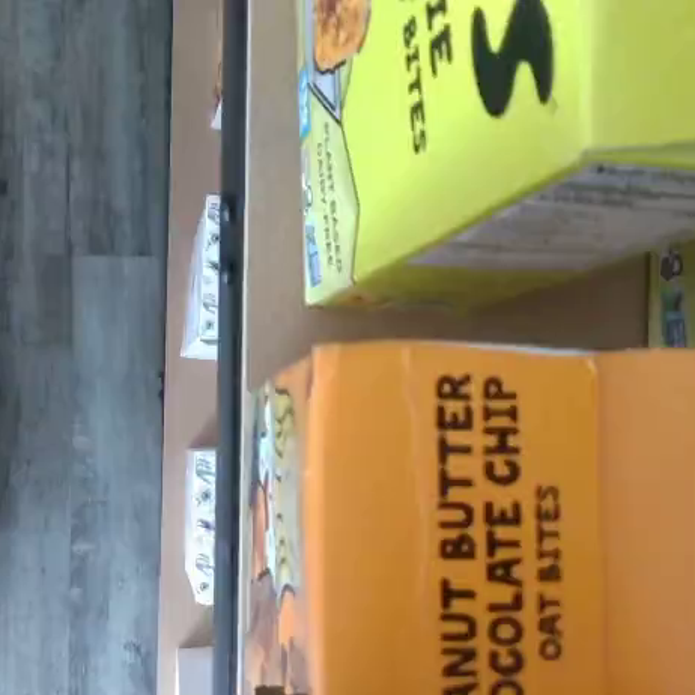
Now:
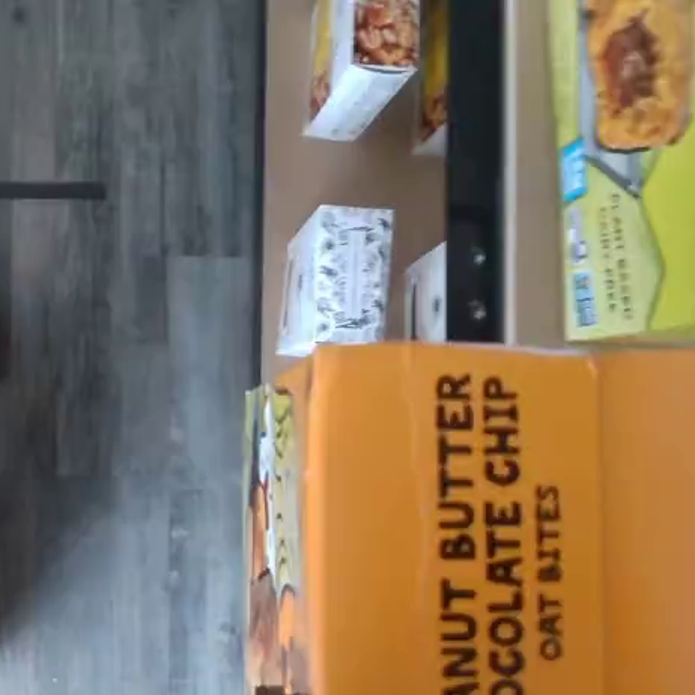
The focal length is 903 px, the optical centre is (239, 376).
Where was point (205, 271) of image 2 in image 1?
[112, 271]
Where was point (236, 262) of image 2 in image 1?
[145, 261]
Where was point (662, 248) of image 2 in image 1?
[358, 182]
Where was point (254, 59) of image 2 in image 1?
[166, 51]
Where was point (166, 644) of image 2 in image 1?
[66, 665]
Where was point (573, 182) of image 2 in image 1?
[303, 117]
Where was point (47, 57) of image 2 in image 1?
out of view
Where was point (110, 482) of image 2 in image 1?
[8, 492]
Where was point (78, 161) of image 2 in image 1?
out of view
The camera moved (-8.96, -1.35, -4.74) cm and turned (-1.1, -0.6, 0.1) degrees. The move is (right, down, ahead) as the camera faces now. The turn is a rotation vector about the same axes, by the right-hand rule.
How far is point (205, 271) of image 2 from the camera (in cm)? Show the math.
Match in image 1: (112, 271)
Lens distortion: small
Corrected for the turn = (112, 271) rotated by (1.1, 0.6, -0.1) degrees = (121, 254)
Shift in x = 121 - 205 = -84 px
Pixels from centre = 121 - 239 = -118 px
Depth = (focal length * move right - pixels from centre * move ahead) / shift = (903 * (-8.96) - (-118) * (-4.74)) / (-84) = (-8090.88 - 559.32) / (-84) = -8650.2 / (-84) = 103.0 cm
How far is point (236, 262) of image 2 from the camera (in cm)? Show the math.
Match in image 1: (145, 261)
Lens distortion: small
Corrected for the turn = (145, 261) rotated by (1.1, 0.6, -0.1) degrees = (154, 244)
Shift in x = 154 - 236 = -82 px
Pixels from centre = 154 - 239 = -85 px
Depth = (focal length * move right - pixels from centre * move ahead) / shift = (903 * (-8.96) - (-85) * (-4.74)) / (-82) = (-8090.88 - 402.9) / (-82) = -8493.78 / (-82) = 103.6 cm
